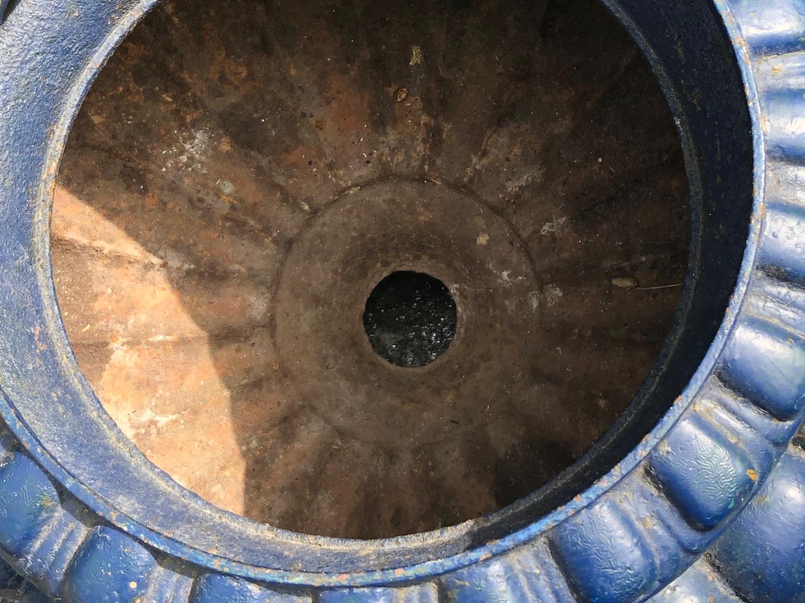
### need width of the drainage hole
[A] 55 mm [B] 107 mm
A

